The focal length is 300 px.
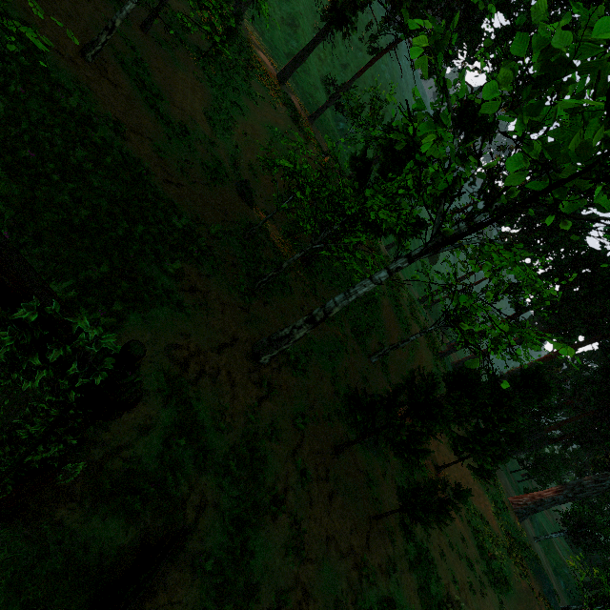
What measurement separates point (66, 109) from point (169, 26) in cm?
1506

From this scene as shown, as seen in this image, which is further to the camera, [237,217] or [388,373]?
[388,373]

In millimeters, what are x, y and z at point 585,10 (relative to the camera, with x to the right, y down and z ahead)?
(2655, -2790, 2885)

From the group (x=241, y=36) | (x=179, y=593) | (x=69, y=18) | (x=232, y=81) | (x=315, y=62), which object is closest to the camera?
(x=179, y=593)

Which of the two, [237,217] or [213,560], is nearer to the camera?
[213,560]

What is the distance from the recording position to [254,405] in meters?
9.34

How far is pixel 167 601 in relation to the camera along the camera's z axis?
17.1 feet

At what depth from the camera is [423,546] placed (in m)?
13.6

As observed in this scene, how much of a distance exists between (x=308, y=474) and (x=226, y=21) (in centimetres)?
2175

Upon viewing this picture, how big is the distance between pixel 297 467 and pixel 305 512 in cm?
121

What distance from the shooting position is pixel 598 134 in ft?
9.87

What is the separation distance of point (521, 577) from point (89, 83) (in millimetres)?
35731

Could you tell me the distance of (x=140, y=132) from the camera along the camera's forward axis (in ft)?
40.3

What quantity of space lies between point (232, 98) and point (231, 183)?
883cm

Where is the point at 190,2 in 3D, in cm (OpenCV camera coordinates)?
(-434, -1143, 1152)

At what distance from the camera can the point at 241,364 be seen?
969 centimetres

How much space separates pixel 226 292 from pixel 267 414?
4.57 m

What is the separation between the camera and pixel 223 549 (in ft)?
21.5

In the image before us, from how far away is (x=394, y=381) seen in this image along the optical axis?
82.9 ft

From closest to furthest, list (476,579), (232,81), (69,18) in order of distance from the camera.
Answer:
(69,18) → (476,579) → (232,81)

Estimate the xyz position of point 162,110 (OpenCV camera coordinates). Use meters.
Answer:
(-6.74, -9.22, 14.43)

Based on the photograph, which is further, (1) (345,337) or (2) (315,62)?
(2) (315,62)

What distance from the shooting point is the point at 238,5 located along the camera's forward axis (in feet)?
90.9
